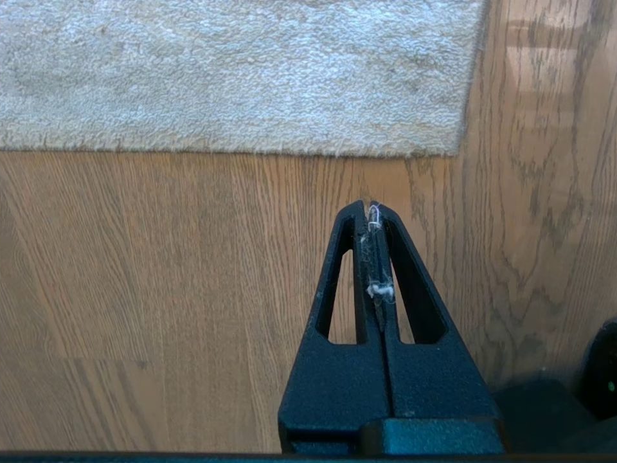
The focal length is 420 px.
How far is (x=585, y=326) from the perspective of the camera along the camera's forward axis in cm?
48.5

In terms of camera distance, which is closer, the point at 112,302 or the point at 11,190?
the point at 11,190

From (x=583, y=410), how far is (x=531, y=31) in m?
0.411

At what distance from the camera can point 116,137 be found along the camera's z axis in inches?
17.05

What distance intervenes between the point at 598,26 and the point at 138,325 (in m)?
0.600

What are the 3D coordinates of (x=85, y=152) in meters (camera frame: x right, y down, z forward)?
(-0.237, -0.084, 0.452)

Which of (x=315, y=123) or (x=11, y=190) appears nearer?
(x=315, y=123)

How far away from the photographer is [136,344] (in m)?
0.559

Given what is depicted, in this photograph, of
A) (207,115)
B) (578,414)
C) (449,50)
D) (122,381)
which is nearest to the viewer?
(449,50)

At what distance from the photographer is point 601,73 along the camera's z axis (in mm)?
375

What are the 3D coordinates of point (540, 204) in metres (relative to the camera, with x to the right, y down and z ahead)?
(0.249, -0.029, 0.431)

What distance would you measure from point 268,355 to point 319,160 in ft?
0.881

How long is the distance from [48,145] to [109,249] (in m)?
0.129

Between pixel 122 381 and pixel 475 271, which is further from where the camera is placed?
pixel 122 381

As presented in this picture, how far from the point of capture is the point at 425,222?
451 mm

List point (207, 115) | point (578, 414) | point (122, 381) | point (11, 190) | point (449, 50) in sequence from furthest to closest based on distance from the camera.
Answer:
point (122, 381) → point (11, 190) → point (578, 414) → point (207, 115) → point (449, 50)

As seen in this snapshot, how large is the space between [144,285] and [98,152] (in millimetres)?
165

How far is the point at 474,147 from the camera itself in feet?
1.359

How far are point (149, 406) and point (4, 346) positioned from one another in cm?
21.5

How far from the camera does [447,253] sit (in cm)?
46.4

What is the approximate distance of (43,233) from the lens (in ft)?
1.649

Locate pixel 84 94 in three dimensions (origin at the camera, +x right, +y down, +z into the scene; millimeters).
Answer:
(-220, -134, 419)

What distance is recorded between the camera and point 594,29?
36.2cm
